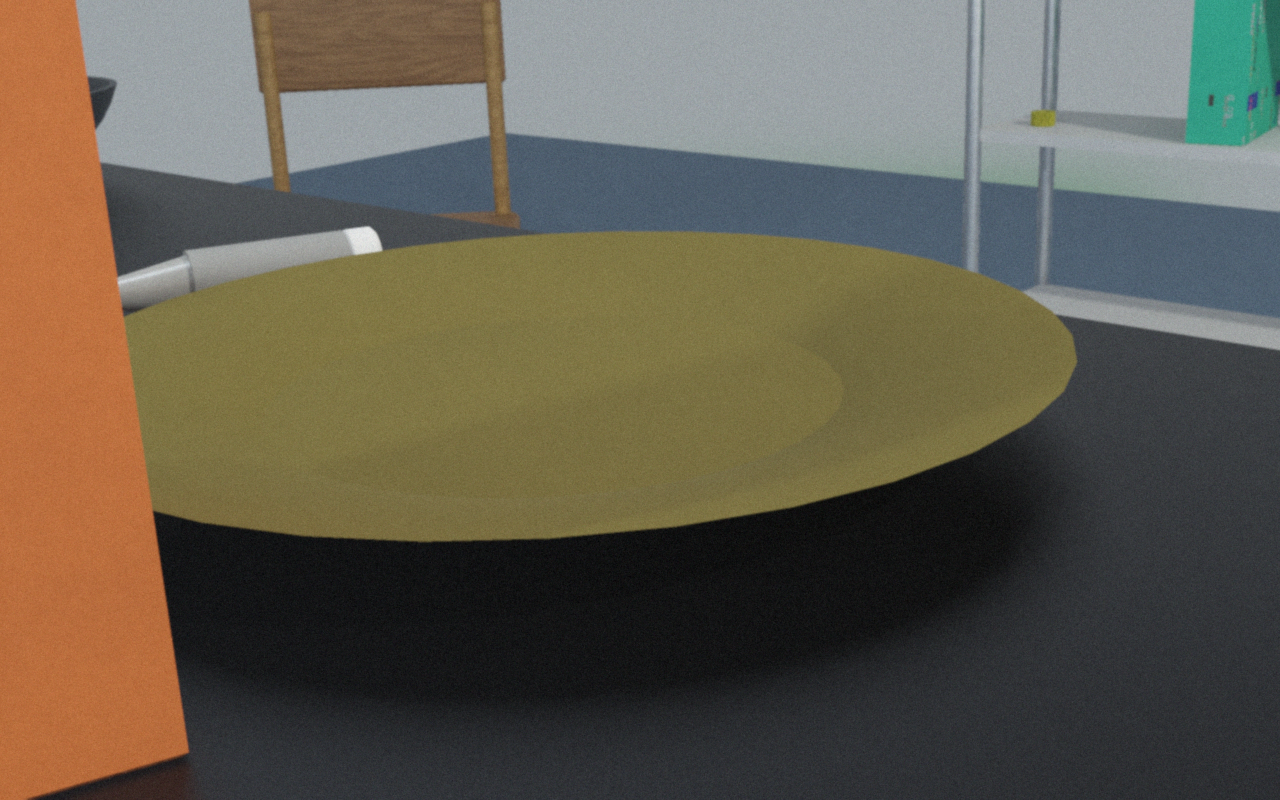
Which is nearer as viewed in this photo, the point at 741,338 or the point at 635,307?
the point at 741,338

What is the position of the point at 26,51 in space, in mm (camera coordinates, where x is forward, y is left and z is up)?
(171, 67, 38)

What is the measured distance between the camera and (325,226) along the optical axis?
52.8 centimetres

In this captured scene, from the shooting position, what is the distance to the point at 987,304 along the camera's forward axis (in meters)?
0.342

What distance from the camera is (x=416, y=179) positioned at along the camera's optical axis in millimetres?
5794

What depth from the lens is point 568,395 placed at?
32.6 cm

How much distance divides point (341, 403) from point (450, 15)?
241.4cm

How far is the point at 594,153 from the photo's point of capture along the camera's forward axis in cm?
619.2

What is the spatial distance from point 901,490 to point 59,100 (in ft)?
0.528

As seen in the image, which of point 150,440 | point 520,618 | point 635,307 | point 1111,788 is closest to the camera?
point 1111,788

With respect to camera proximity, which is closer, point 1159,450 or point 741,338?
point 1159,450

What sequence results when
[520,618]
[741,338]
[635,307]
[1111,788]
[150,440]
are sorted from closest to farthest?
[1111,788]
[520,618]
[150,440]
[741,338]
[635,307]

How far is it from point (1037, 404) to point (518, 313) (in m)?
0.154

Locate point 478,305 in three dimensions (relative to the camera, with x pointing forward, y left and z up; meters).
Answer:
(0.389, 0.040, 0.024)

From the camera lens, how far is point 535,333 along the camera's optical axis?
373 millimetres

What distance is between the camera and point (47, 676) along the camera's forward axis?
0.189 m

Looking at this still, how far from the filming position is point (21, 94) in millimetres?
171

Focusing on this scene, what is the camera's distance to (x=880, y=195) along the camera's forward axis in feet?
16.814

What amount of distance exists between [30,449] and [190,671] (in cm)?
5.4

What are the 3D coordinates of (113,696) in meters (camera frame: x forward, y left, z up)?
(0.194, 0.066, -0.037)

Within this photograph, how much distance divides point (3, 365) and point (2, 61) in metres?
0.034

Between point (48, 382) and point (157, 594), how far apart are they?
0.030 m

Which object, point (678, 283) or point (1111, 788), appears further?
point (678, 283)
